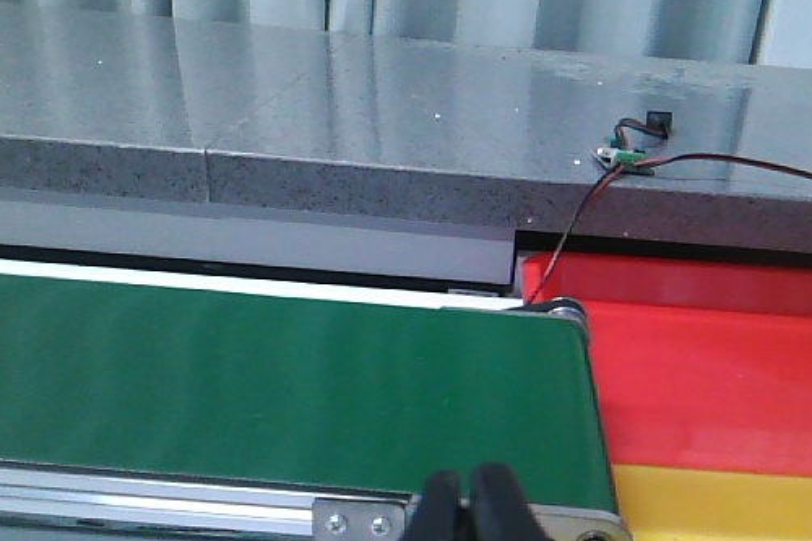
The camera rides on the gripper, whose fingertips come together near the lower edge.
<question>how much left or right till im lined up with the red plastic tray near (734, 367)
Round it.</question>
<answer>right: 7 in</answer>
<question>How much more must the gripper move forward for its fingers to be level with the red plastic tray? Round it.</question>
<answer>15 in</answer>
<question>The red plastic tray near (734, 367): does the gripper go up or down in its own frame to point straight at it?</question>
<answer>down</answer>
